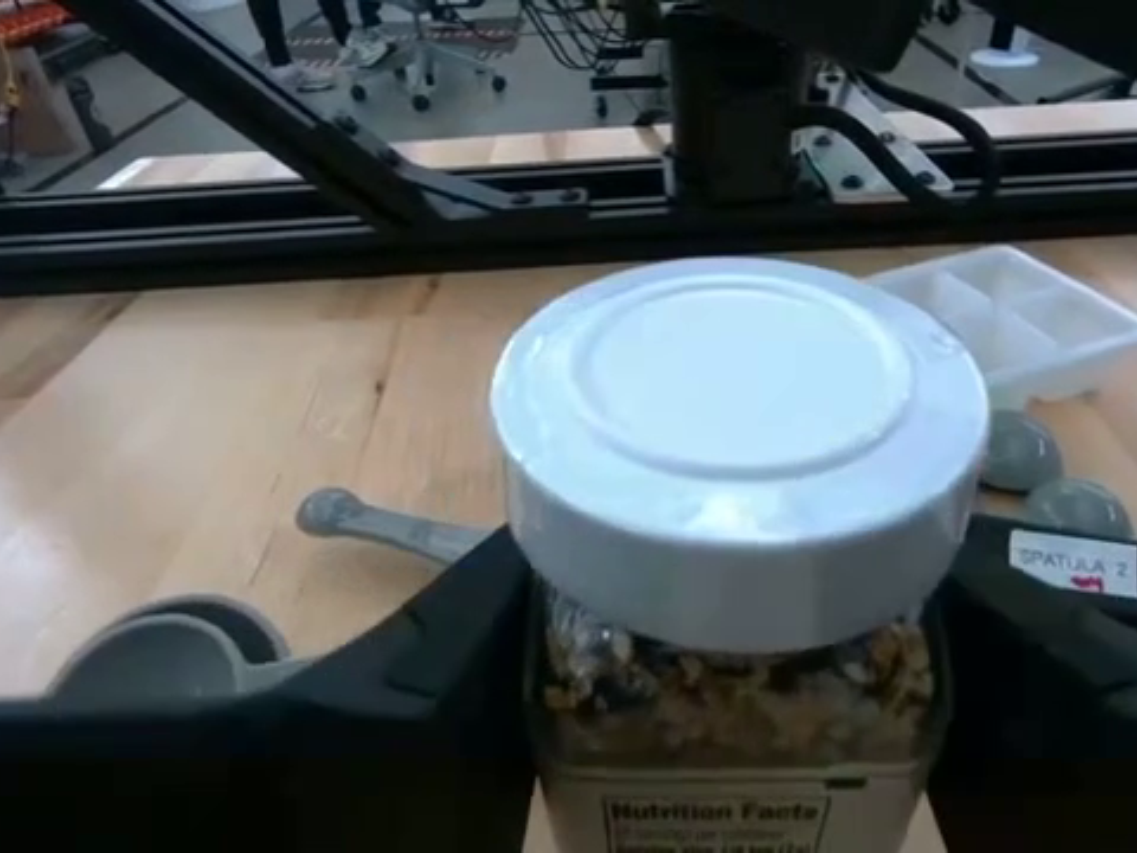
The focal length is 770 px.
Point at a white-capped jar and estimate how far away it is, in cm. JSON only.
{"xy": [742, 403], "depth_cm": 6.9}
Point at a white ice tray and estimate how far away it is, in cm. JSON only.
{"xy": [1048, 332], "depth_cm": 22.7}
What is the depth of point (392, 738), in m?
0.052
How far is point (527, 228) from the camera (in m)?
0.314
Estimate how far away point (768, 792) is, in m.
0.073
